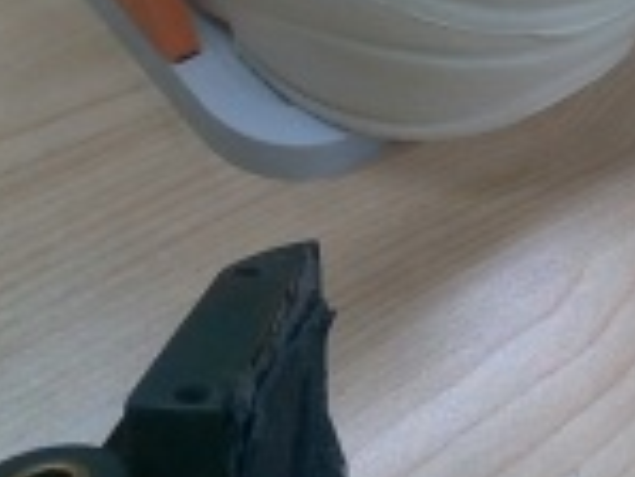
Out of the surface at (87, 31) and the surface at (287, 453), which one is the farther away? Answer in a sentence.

Of the surface at (87, 31) and the surface at (287, 453), the one farther from the camera is the surface at (87, 31).

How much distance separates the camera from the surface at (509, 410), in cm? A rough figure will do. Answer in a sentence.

The depth of the surface at (509, 410) is 17 cm.

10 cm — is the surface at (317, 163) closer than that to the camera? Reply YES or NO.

NO

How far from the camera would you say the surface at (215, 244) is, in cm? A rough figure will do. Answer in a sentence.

The surface at (215, 244) sits 18 cm from the camera.

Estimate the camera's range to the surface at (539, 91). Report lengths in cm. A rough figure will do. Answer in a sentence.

The distance between the camera and the surface at (539, 91) comes out to 16 cm.

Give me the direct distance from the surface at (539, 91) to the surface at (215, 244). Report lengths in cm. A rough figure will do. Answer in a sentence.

Measured in 3D, the distance from the surface at (539, 91) to the surface at (215, 244) is 7 cm.

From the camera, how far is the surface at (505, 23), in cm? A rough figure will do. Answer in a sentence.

The image puts the surface at (505, 23) at a depth of 15 cm.

